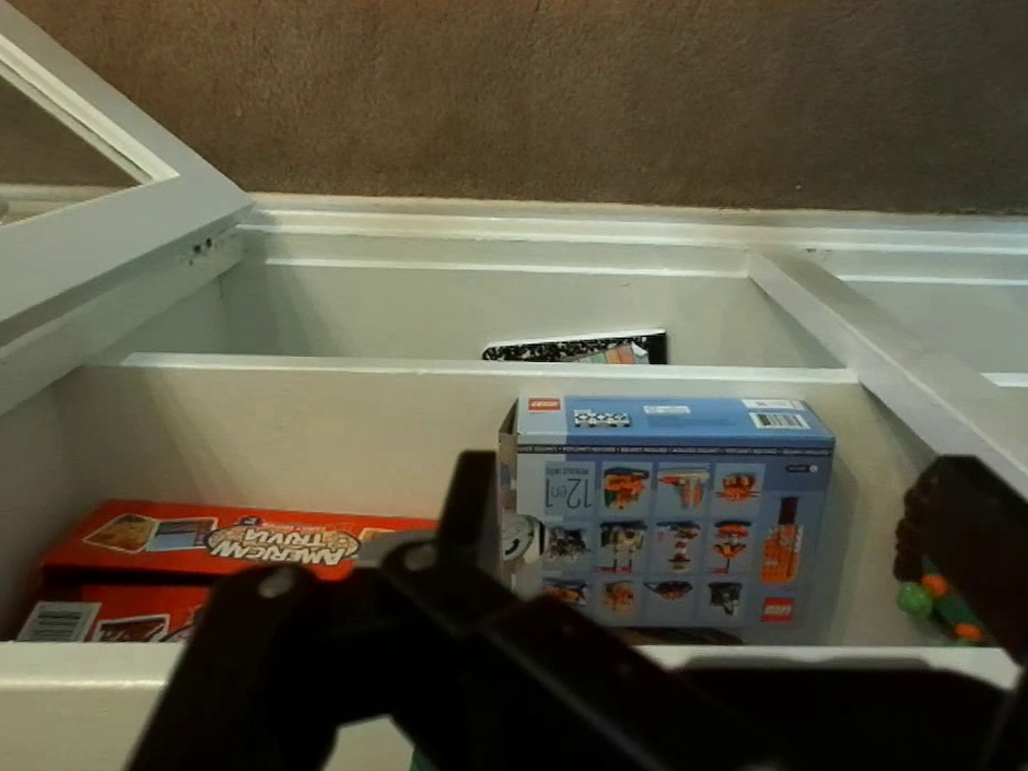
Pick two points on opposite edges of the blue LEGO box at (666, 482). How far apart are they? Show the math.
Actual size ≈ 14.9 cm
Opposite edges: (663, 628), (668, 396)
Apparent size = √((668 - 663)² + (628 - 396)²) = 232 px
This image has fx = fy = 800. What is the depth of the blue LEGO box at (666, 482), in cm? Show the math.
Distance = focal length × actual size / apparent size = 800 × 14.9 / 232 = 51.4 cm
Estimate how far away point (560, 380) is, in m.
0.514
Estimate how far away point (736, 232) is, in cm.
81.1
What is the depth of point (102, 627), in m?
0.450
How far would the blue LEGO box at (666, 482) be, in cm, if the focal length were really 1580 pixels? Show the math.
Distance = focal length × actual size / apparent size = 1580 × 14.9 / 232 = 101.5 cm
